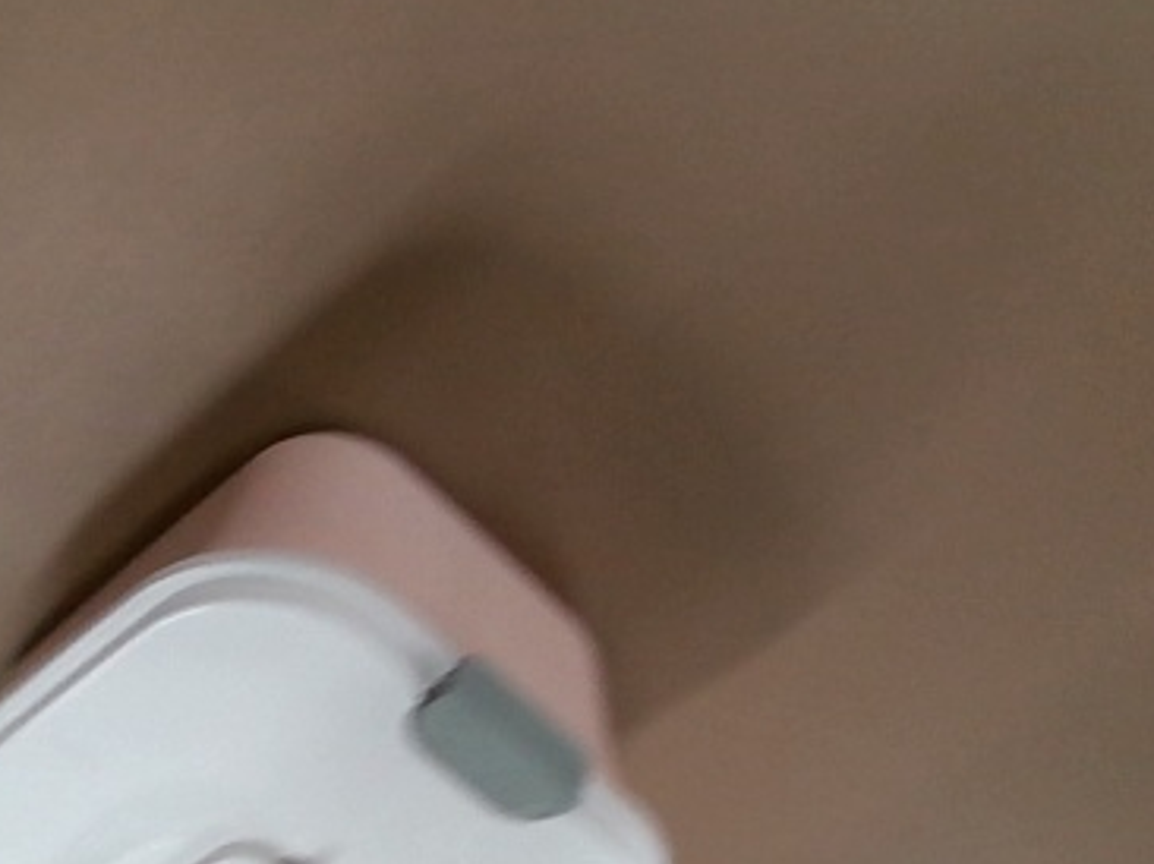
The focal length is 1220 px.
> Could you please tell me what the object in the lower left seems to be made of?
Smooth, hard plastic
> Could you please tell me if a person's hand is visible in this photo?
No, no hand is visible.
> Set the gripper width for the grey clip @ (499,739): how wide is it?
3.6cm.
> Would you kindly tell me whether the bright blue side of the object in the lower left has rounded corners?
The side does have a rounded corner, but it is pink rather than bright blue.
